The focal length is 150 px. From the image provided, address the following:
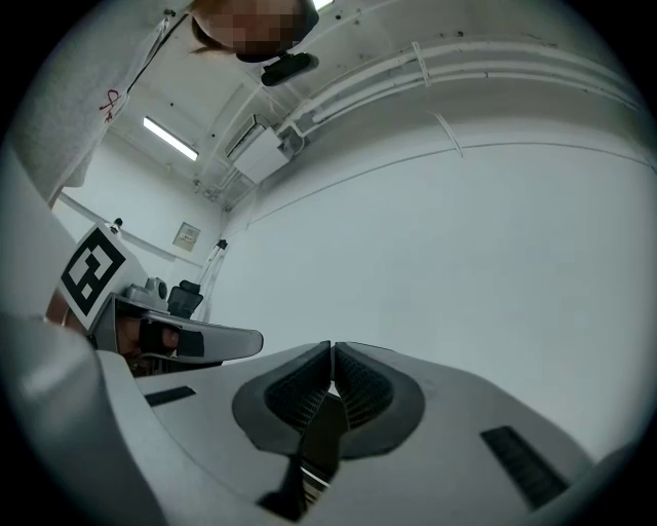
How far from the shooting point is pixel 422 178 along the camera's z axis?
0.77m

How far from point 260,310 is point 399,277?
1.05 meters

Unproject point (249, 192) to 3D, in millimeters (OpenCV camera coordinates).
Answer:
(-1452, -1251, 2458)

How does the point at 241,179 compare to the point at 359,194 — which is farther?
the point at 241,179

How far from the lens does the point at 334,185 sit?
1184mm

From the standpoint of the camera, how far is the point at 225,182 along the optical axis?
2.21 metres

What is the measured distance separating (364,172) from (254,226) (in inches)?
56.88

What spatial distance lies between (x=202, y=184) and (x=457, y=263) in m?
3.62

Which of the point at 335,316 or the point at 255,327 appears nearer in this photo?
the point at 335,316

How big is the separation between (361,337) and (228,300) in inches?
62.69

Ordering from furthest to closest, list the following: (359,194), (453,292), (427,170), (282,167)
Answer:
(282,167), (359,194), (427,170), (453,292)

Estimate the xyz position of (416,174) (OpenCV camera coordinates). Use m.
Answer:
(0.518, -0.537, 0.800)

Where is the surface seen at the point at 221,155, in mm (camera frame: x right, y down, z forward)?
(-1622, -1578, 1736)

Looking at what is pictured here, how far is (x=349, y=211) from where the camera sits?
1.00m

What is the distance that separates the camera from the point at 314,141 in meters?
1.73

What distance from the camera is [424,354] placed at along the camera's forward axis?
499mm

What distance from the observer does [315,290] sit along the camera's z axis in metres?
0.92

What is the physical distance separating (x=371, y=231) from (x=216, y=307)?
2.08 meters

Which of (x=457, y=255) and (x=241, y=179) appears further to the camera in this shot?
(x=241, y=179)

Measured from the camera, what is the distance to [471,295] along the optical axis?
480 mm

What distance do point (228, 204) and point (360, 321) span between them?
3385 millimetres

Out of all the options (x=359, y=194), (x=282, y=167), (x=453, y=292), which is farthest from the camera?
(x=282, y=167)

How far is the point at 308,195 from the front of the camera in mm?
1329
